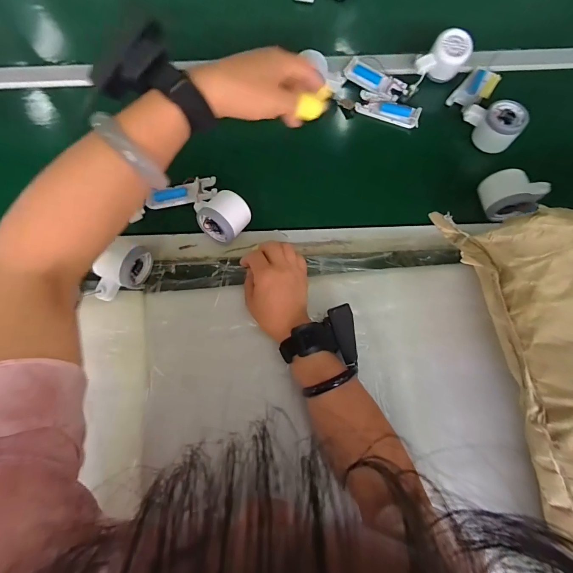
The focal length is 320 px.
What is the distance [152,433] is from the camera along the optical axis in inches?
14.43

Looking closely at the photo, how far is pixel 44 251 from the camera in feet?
0.76

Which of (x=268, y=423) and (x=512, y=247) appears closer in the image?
(x=512, y=247)

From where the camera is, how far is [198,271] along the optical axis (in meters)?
0.46

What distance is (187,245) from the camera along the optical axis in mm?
471

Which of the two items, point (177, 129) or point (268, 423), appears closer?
point (177, 129)

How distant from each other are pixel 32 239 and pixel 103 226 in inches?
1.98

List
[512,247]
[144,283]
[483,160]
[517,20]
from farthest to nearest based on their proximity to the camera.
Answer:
[517,20] > [483,160] > [144,283] > [512,247]

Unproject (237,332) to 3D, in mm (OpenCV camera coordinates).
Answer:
(-64, 60, 426)

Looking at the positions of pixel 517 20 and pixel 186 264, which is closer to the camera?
pixel 186 264

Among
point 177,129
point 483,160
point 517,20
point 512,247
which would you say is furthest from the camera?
point 517,20

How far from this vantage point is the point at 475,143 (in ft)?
1.70

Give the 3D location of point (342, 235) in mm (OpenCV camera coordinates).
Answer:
(82, -75, 475)

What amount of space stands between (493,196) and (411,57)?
29.4 centimetres

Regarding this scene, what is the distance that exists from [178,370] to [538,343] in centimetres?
39.1

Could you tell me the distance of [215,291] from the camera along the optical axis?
17.65 inches

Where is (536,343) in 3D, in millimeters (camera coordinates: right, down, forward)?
(233, 53, 300)

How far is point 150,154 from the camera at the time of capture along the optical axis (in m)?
0.27

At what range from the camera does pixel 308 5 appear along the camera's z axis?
0.63 metres

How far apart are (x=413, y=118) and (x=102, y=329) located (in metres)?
0.57

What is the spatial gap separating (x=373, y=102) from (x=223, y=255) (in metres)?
0.37

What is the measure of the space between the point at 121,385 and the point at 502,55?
0.76 meters

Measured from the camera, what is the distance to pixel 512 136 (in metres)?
0.48
